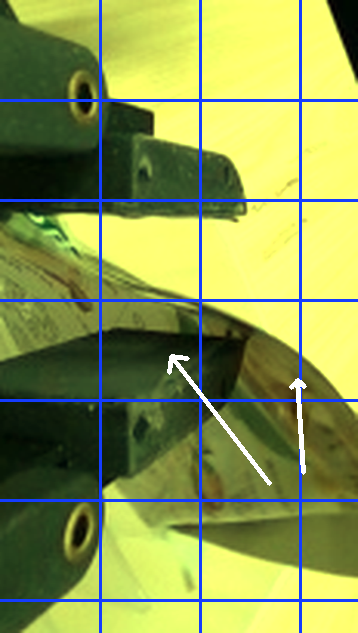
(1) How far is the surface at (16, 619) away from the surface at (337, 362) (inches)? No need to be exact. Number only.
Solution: 14
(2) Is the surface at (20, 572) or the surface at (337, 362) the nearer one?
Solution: surface at (20, 572)
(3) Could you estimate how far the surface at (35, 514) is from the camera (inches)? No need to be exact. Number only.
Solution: 3
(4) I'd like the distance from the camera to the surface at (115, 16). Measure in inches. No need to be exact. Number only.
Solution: 12
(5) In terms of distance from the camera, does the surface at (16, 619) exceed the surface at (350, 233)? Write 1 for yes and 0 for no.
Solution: 0
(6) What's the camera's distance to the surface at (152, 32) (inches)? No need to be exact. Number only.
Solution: 13
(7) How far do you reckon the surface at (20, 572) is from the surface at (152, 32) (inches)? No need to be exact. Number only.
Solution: 12
